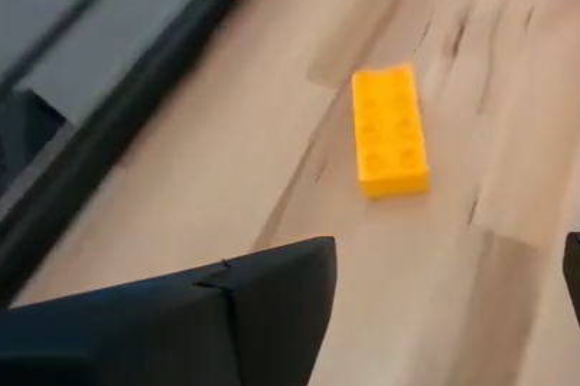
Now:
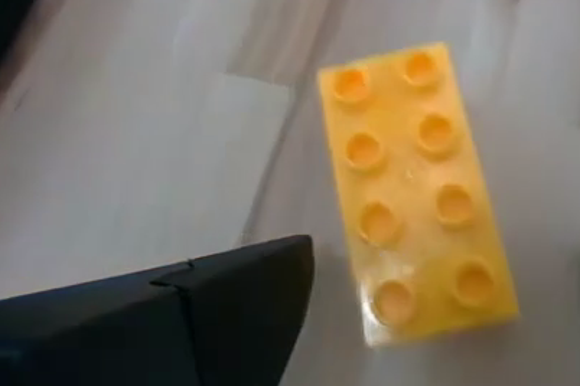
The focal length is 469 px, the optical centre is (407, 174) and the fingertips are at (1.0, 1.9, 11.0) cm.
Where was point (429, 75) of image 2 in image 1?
[402, 79]
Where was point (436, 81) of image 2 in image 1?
[405, 81]
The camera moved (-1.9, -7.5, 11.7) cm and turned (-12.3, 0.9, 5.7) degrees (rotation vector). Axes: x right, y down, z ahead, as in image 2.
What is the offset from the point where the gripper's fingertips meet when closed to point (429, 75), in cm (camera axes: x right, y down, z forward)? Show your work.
In image 1: (402, 79)
Lens distortion: small
Corrected for the turn = (402, 79) rotated by (12.3, -0.9, -5.7) degrees = (379, -31)
Shift in y = -31 - 75 = -106 px
Pixels from centre = -31 - 174 = -205 px
Depth = (focal length · move down - pixels from centre · move ahead) / shift = (469 · (-7.5) - (-205) · 11.7) / (-106) = (-3517.5 - (-2398.5)) / (-106) = -1119 / (-106) = 10.6 cm
Right of the camera = (x - centre x) · depth / focal length = (429 - 407) · 10.6 / 469 = 0.5 cm
Down from the camera = (y - centre y) · depth / focal length = (75 - 174) · 10.6 / 469 = -2.2 cm
From the fingertips = (right, down, depth) - fingertips = (0.5, -2.2, 10.6) - (1.0, 1.9, 11.0) = (-0.5, -4.1, -0.4) cm
Between the fingers? no
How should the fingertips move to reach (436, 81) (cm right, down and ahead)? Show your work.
In image 1: (405, 81)
Lens distortion: small
Corrected for the turn = (405, 81) rotated by (12.3, -0.9, -5.7) degrees = (382, -29)
Shift in y = -29 - 81 = -110 px
Pixels from centre = -29 - 174 = -203 px
Depth = (focal length · move down - pixels from centre · move ahead) / shift = (469 · (-7.5) - (-203) · 11.7) / (-110) = (-3517.5 - (-2375.1)) / (-110) = -1142.4 / (-110) = 10.4 cm
Right of the camera = (x - centre x) · depth / focal length = (436 - 407) · 10.4 / 469 = 0.6 cm
Down from the camera = (y - centre y) · depth / focal length = (81 - 174) · 10.4 / 469 = -2.1 cm
From the fingertips = (right, down, depth) - fingertips = (0.6, -2.1, 10.4) - (1.0, 1.9, 11.0) = (-0.4, -4.0, -0.6) cm
Between the fingers? no
